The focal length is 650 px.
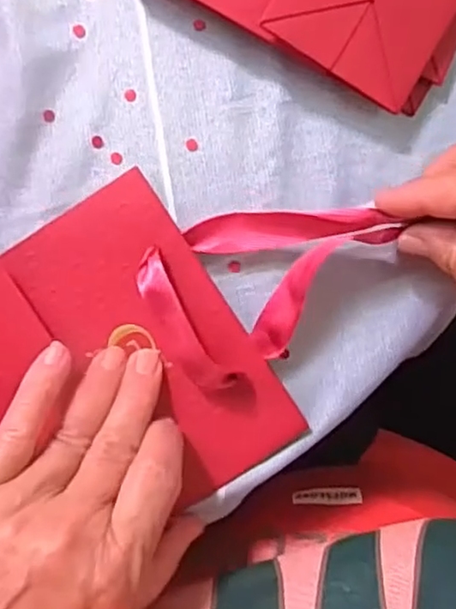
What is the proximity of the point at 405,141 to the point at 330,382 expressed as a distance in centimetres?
11.3

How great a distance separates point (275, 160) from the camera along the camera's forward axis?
0.288 metres

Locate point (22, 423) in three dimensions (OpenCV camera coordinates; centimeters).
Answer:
(-7.6, 4.4, 24.3)

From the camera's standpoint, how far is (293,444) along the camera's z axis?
291 mm

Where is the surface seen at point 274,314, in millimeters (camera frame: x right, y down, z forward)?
(21, 4, 283)

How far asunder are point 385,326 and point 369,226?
46mm

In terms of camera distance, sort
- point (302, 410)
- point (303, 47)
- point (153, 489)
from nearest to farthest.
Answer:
point (153, 489), point (303, 47), point (302, 410)

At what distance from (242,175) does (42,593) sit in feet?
0.597

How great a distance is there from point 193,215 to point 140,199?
0.082ft

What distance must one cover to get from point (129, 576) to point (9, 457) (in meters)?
0.060

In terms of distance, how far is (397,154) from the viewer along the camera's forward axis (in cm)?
28.6

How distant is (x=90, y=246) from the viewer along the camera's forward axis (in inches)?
11.21

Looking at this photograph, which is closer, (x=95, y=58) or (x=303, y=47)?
(x=303, y=47)

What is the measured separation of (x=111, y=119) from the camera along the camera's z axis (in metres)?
0.292

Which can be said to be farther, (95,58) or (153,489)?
(95,58)

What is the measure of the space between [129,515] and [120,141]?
0.526 feet

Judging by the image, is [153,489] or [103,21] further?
[103,21]

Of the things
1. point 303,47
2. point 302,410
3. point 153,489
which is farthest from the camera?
point 302,410

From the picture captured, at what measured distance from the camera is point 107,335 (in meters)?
0.290

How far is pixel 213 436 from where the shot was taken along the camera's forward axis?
28.8 centimetres

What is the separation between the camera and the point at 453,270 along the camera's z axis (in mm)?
248

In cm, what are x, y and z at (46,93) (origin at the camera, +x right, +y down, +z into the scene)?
(-8.1, -9.5, 29.1)

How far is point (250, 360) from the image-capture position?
28.3 centimetres
